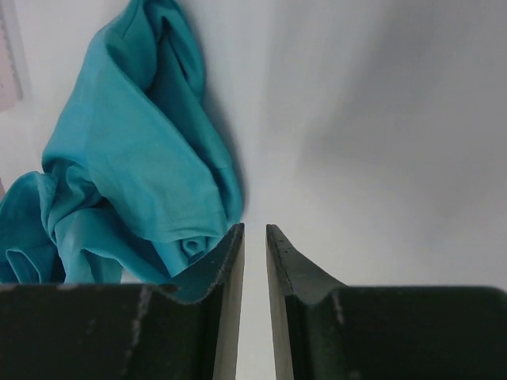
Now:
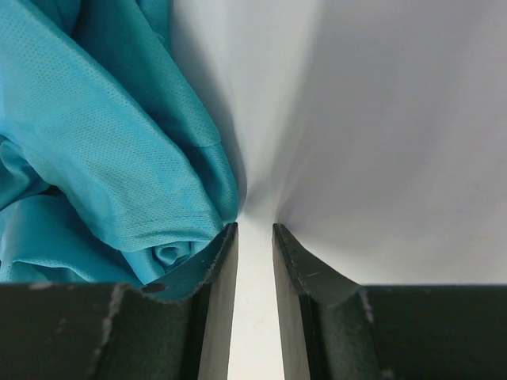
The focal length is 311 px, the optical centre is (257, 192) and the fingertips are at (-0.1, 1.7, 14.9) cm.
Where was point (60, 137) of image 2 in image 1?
[125, 160]
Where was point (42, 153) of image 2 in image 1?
[105, 173]
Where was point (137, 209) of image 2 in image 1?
[173, 210]
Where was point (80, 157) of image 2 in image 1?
[138, 174]
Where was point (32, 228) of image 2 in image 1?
[90, 228]
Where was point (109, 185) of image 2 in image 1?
[155, 193]
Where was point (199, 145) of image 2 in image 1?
[218, 167]
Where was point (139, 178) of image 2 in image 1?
[176, 189]
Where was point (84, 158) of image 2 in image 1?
[140, 175]
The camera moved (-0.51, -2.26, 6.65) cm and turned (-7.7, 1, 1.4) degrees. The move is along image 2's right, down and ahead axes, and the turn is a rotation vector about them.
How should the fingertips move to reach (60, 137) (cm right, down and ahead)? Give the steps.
Match in image 1: (125, 160)
Lens distortion: small
Corrected for the turn = (125, 160) rotated by (7.7, -1, -1.4) degrees = (114, 120)
Disparity in x = 114 - 60 = 54 px
Pixels from centre = 114 - 257 = -143 px
Depth = (focal length * move right - pixels from centre * move ahead) / disparity = (311 * (-0.51) - (-143) * 6.65) / 54 = (-158.61 - (-950.95)) / 54 = 792.34 / 54 = 14.7 cm
Right of the camera = (x - centre x) * depth / focal length = (60 - 257) * 14.7 / 311 = -9.3 cm
Down from the camera = (y - centre y) * depth / focal length = (137 - 192) * 14.7 / 311 = -2.6 cm
Offset = (right, down, depth) - fingertips = (-9.3, -2.6, 14.7) - (-0.1, 1.7, 14.9) = (-9.2, -4.3, -0.2) cm
Between the fingers? no
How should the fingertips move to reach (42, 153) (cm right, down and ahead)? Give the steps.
Match in image 1: (105, 173)
Lens distortion: small
Corrected for the turn = (105, 173) rotated by (7.7, -1, -1.4) degrees = (95, 134)
Disparity in x = 95 - 42 = 53 px
Pixels from centre = 95 - 257 = -162 px
Depth = (focal length * move right - pixels from centre * move ahead) / disparity = (311 * (-0.51) - (-162) * 6.65) / 53 = (-158.61 - (-1077.3)) / 53 = 918.69 / 53 = 17.3 cm
Right of the camera: about -12.1 cm
Down from the camera: about -2.2 cm
Offset = (right, down, depth) - fingertips = (-12.1, -2.2, 17.3) - (-0.1, 1.7, 14.9) = (-12.0, -3.9, 2.4) cm
Between the fingers? no
